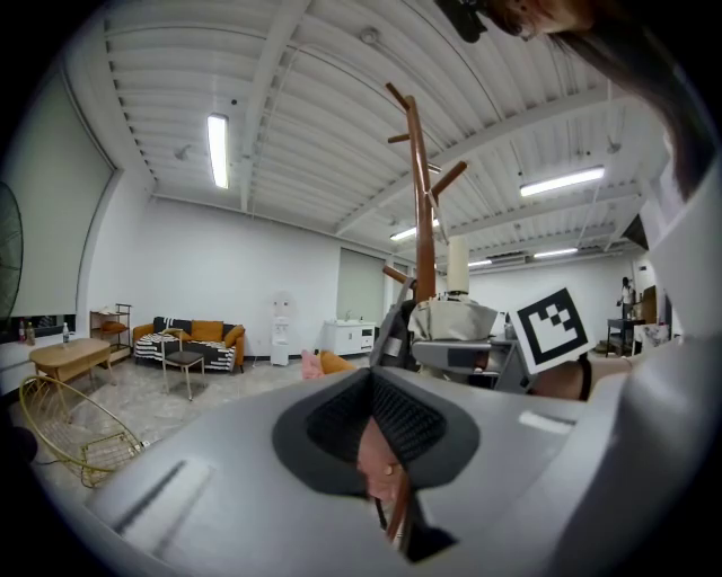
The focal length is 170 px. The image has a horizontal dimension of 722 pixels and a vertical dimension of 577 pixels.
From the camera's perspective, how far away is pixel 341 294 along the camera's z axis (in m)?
3.74

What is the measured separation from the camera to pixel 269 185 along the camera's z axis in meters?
2.17

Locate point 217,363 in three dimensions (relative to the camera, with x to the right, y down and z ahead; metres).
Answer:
(-1.983, 1.050, 1.748)

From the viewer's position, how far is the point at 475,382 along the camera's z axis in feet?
0.56

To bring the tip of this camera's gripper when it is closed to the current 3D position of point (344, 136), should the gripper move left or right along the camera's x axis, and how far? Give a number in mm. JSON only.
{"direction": "left", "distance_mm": 216}

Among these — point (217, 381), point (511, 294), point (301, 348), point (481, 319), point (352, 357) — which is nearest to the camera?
point (481, 319)

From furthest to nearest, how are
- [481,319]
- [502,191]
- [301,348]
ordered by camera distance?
[301,348], [502,191], [481,319]

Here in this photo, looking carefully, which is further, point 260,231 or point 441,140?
point 260,231

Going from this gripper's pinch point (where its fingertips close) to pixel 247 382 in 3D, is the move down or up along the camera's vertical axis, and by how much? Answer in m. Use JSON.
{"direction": "down", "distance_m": 1.196}

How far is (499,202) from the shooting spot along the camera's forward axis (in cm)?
220.2

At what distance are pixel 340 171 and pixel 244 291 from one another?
2.43 metres

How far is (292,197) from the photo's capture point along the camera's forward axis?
2527mm

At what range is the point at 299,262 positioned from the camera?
3.17 m

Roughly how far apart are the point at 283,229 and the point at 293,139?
184.3 cm

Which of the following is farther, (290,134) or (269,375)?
(269,375)

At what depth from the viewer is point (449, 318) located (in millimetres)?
185

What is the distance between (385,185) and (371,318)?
3.05 m

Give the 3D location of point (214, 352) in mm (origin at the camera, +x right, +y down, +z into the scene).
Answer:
(-1994, 889, 1751)

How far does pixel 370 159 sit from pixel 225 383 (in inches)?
129.12

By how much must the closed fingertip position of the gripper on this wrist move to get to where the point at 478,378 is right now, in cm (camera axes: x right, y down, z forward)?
(13.1, 5.9, 5.9)

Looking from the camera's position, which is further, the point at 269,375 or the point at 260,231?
the point at 260,231

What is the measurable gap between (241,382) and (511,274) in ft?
21.68

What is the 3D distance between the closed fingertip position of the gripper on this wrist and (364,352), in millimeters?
3596

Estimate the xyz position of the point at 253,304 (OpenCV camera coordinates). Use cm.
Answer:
(-191.8, 32.9, 262.7)

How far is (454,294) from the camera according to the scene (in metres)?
0.21

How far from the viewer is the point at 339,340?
10.078 feet

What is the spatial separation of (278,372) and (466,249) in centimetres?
284.5
